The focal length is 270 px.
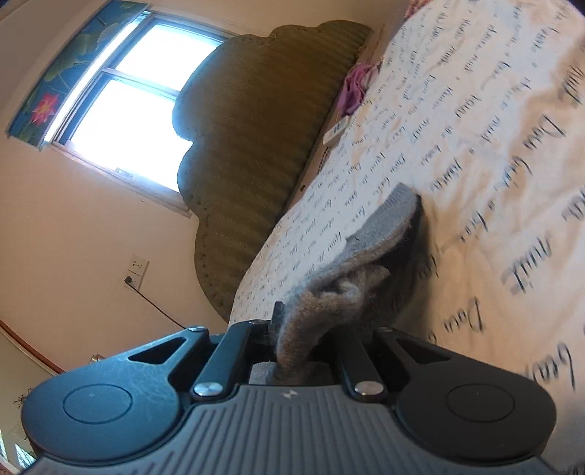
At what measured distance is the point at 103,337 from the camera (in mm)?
1064

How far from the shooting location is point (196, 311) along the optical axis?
47.11 inches

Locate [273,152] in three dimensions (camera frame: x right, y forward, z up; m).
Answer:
(-0.083, 1.287, 0.456)

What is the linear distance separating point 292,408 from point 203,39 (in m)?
1.92

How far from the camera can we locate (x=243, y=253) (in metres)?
1.24

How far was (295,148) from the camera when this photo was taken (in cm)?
131.7

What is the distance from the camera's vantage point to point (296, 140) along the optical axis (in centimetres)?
132.0

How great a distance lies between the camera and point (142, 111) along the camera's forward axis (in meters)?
1.23

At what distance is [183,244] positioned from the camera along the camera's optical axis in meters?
1.22

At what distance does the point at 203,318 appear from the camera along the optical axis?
1.20m

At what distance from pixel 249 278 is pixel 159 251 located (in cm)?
51.8

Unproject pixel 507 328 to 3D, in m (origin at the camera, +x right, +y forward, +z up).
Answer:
(0.127, 0.116, -0.049)

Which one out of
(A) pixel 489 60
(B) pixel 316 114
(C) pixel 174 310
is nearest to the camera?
(A) pixel 489 60

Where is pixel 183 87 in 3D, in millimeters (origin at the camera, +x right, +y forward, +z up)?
(-569, 1198, 839)

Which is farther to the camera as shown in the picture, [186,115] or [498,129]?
[186,115]

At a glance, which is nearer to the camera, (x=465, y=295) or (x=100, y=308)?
(x=465, y=295)

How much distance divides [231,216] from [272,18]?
1.40 meters

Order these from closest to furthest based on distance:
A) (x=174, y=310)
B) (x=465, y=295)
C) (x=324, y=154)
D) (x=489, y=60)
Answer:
(x=465, y=295) → (x=489, y=60) → (x=324, y=154) → (x=174, y=310)

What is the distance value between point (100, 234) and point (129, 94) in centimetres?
83.3

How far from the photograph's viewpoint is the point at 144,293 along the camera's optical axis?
1.15 meters

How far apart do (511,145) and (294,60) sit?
157.1cm

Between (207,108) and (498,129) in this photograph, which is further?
(207,108)

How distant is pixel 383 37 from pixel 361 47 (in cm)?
55.5
